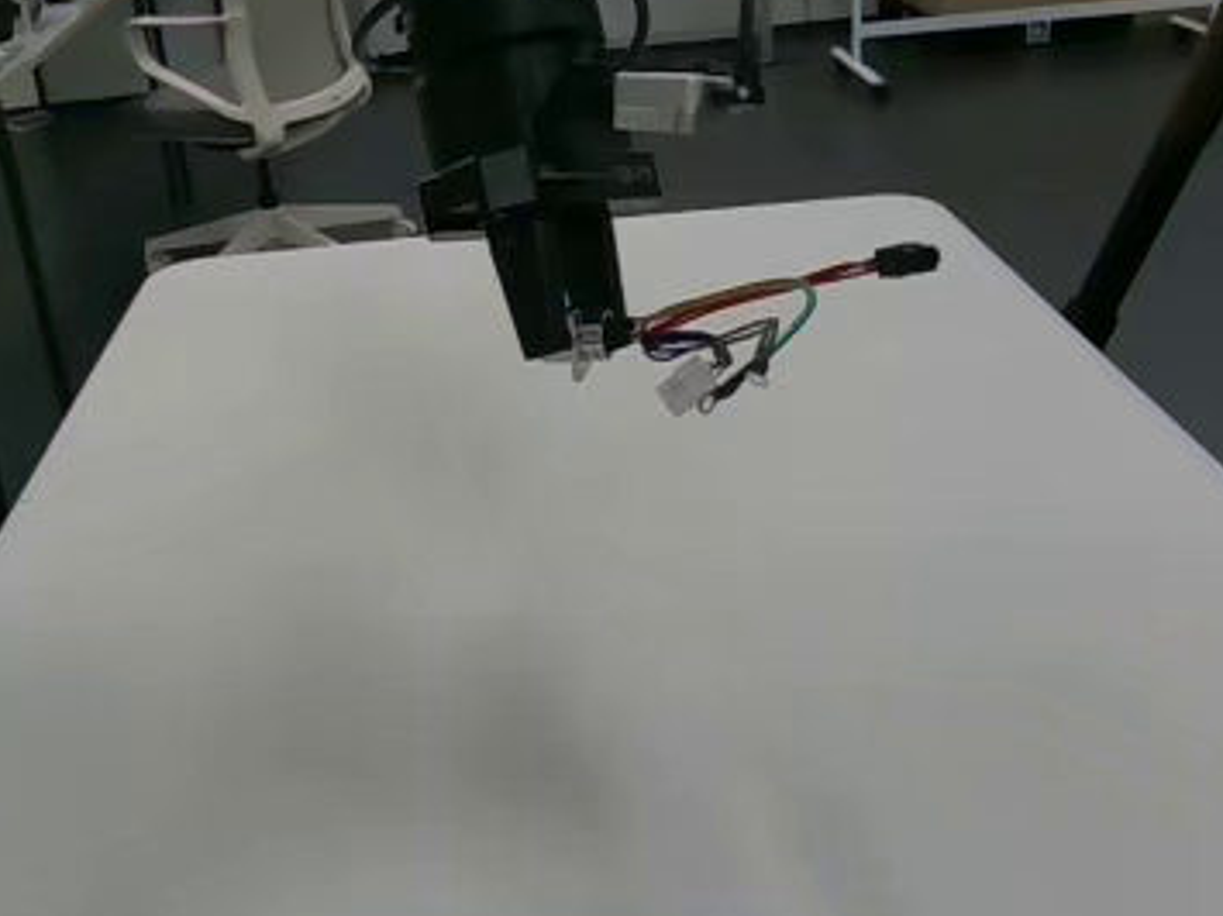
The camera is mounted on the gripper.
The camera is 15.1 inches above the table.
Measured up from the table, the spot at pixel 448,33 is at 11.5 inches.
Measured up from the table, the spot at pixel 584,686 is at 0.0 inches.
